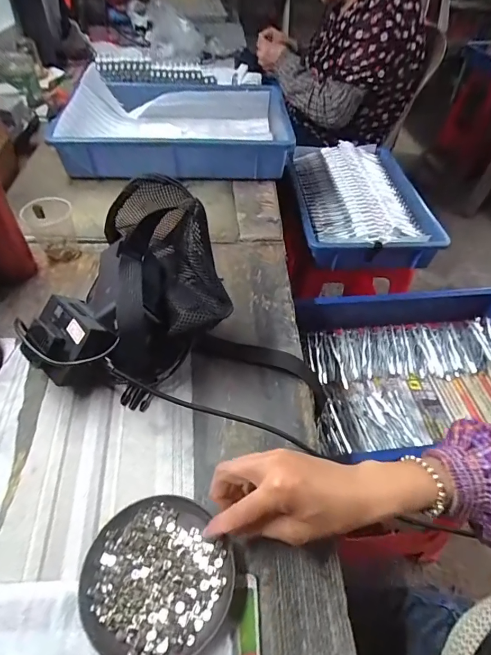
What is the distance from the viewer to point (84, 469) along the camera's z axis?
372mm

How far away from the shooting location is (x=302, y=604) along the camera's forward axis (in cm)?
30.9

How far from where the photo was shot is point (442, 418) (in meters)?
0.590

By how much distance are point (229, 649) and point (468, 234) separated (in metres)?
1.831

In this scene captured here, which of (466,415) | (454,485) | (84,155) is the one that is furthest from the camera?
(84,155)

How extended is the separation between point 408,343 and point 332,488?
443 millimetres

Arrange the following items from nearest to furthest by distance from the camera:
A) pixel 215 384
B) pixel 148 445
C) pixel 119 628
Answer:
pixel 119 628, pixel 148 445, pixel 215 384

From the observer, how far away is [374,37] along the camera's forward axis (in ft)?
2.957

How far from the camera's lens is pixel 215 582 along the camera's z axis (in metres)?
0.305

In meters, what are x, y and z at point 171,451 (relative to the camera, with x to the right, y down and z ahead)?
(-0.075, 0.125, 0.387)

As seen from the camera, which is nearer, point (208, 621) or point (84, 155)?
point (208, 621)

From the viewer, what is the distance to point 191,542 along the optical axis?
0.323 m

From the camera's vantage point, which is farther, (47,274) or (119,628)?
(47,274)

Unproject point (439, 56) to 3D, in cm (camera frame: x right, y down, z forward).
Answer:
(52.8, -73.7, 103.9)

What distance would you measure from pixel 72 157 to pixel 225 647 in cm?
71.4

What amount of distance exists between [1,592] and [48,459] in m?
0.108

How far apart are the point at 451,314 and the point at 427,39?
793 mm

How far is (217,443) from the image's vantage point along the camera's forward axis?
39.6 centimetres

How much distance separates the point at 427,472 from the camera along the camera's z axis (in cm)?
31.8

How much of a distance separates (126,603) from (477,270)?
1766 mm

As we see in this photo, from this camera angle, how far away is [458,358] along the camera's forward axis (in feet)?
2.146

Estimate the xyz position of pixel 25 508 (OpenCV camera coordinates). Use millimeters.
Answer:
(-198, 163, 345)

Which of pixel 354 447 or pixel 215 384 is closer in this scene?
pixel 215 384
